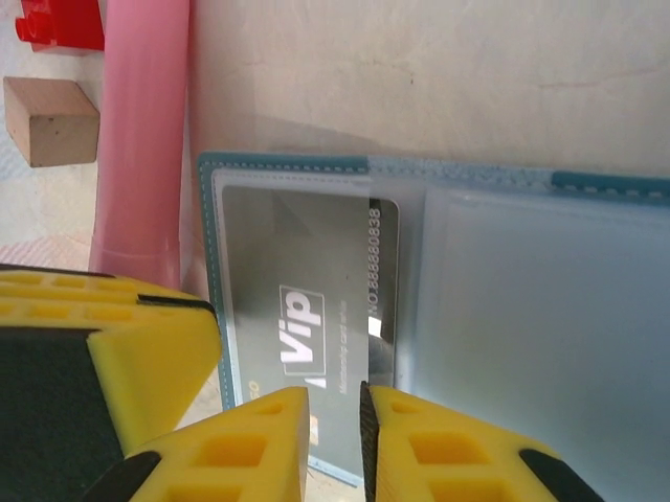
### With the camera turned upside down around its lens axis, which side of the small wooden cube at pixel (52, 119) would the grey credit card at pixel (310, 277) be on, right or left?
left

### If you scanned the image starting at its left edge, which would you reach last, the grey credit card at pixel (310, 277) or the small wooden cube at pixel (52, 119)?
the grey credit card

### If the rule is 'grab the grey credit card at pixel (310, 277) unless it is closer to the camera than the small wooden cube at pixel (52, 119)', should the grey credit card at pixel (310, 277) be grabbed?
no

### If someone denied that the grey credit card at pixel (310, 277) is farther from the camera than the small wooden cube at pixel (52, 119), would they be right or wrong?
right

